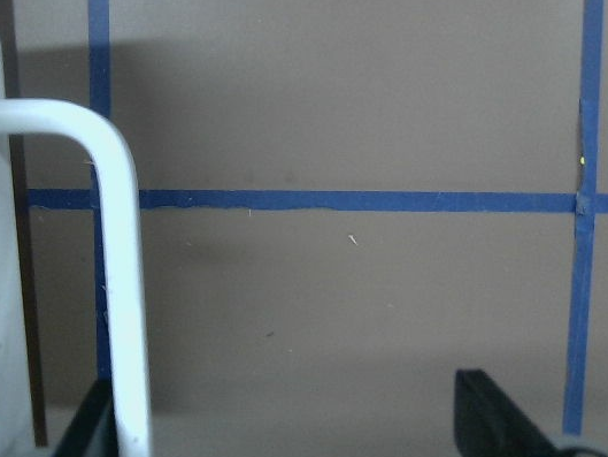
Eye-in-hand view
The off-center distance of the white bar handle at [122, 257] from the gripper centerline is 47mm left.
In the camera picture, the vertical way to aim at the white bar handle at [122, 257] is up.
